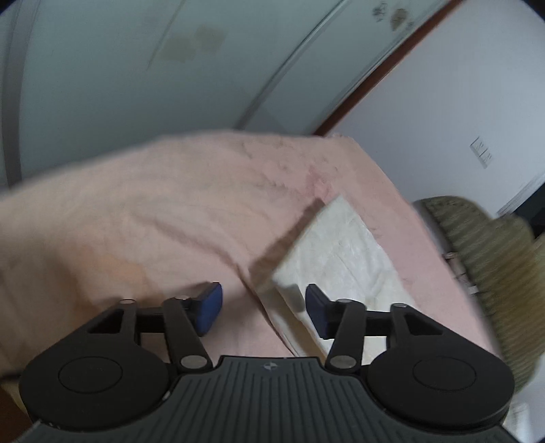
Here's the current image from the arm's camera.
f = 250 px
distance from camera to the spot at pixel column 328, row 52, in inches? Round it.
32 inches

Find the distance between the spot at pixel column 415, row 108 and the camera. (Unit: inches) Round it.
47 inches

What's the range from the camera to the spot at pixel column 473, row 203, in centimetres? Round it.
113 centimetres

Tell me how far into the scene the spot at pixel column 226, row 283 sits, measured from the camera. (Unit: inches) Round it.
8 inches

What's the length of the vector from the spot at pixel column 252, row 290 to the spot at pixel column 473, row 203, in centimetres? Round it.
154 centimetres

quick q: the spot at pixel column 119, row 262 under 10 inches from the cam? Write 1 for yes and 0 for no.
1

